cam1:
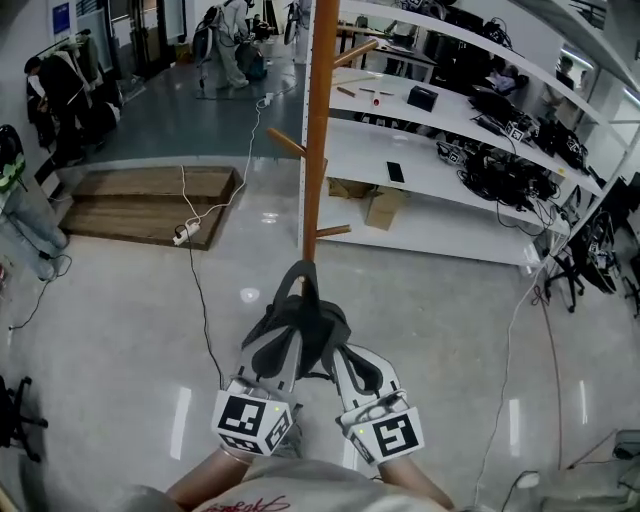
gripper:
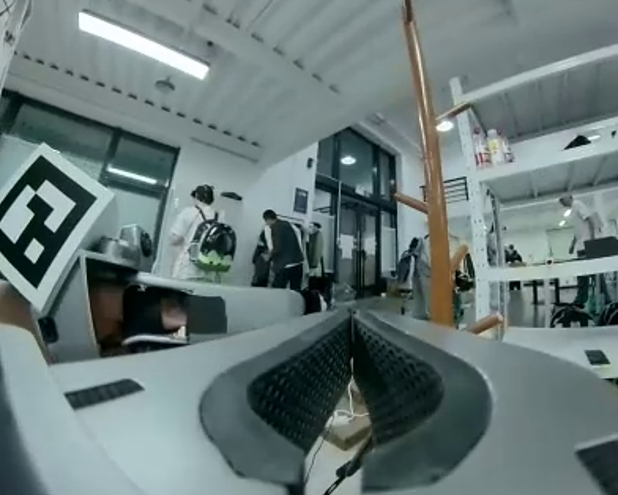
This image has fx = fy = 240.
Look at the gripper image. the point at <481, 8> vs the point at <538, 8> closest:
The point at <538, 8>.
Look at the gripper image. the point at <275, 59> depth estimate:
169.0 centimeters.
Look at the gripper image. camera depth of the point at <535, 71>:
55.3 centimeters.
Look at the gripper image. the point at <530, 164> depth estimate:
63.5 centimeters.
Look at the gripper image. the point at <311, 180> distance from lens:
418.4 centimeters.
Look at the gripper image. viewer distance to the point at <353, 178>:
524.9 centimeters.
